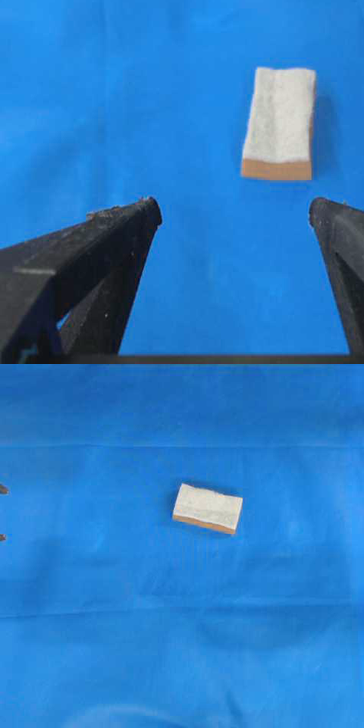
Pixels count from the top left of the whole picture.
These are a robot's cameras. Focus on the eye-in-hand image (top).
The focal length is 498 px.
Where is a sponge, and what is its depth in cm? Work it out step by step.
Location: (278, 122)
Edge pixels: (249, 122), (312, 125)
Size in the image = √((312 − 249)² + (125 − 122)²) = 63 px
Actual size ≈ 5.3 cm
Depth = focal length × actual size ÷ size in the image = 498 × 5.3 ÷ 63 = 41.9 cm
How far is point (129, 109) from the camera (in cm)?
47.7
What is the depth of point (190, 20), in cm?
55.2
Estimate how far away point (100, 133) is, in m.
0.46
